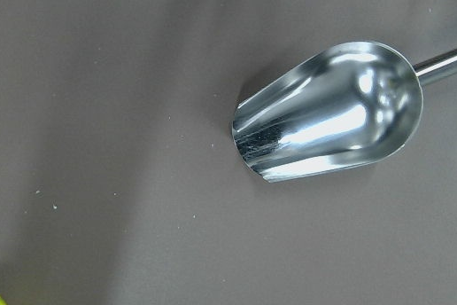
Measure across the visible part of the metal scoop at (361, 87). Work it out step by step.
Real size ≈ 9.9 cm
Edge pixels: (352, 41), (376, 161)
Size in the image = √((376 - 352)² + (161 - 41)²) = 122 px
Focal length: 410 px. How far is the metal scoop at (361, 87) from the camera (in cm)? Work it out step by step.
Depth = focal length · real size / size in the image = 410 · 9.9 / 122 = 33.3 cm
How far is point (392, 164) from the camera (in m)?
0.356
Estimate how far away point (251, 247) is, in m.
0.352
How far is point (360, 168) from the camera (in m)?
0.355
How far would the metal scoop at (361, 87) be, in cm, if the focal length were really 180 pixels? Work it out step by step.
Depth = focal length · real size / size in the image = 180 · 9.9 / 122 = 14.6 cm
